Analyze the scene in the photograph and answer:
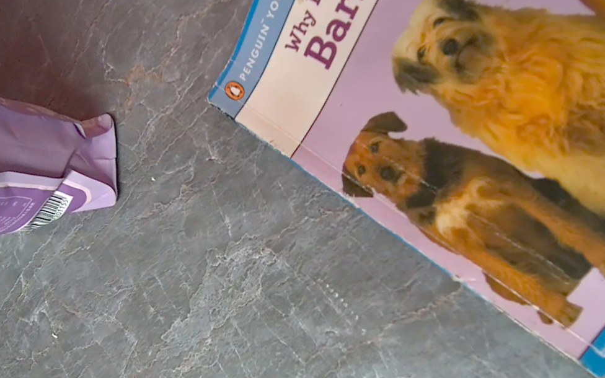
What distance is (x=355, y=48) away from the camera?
0.22 meters

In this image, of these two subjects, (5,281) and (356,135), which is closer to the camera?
(356,135)

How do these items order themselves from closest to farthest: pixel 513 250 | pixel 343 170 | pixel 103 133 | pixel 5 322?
1. pixel 513 250
2. pixel 343 170
3. pixel 103 133
4. pixel 5 322

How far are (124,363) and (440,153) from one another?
0.23 meters

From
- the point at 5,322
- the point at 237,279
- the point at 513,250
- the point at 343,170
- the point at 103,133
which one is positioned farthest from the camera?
the point at 5,322

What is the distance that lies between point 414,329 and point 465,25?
0.13 metres

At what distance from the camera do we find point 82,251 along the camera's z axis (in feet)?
0.93

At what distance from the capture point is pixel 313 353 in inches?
8.93

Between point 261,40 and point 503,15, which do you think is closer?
point 503,15

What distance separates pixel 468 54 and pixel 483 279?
94mm

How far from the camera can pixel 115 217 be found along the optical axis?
10.87 inches

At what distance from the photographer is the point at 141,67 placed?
10.83 inches

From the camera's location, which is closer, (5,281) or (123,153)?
(123,153)

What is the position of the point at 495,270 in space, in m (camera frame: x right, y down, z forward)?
(0.086, 0.035, 0.198)

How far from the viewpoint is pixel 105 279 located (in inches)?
10.89

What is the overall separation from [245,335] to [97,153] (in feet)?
0.49

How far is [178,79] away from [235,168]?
0.222 feet

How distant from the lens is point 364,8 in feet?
0.71

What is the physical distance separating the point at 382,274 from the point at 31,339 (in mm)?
275

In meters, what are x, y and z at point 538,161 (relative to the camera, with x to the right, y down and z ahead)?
(0.099, -0.010, 0.193)

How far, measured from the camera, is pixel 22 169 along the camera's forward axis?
0.709ft

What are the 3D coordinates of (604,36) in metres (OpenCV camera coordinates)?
(0.116, -0.053, 0.184)

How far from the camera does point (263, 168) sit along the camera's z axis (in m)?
0.24
